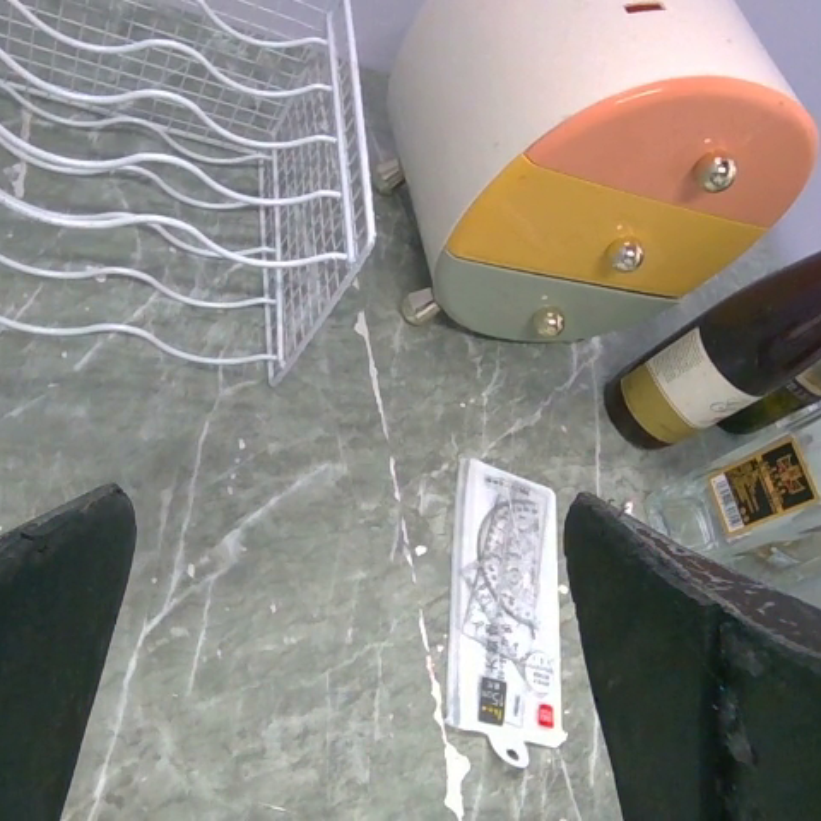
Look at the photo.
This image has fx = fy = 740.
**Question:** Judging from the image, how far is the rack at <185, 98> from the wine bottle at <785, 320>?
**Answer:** 44.6 cm

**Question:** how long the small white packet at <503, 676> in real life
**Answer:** 18.5 cm

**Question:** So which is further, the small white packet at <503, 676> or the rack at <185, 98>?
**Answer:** the rack

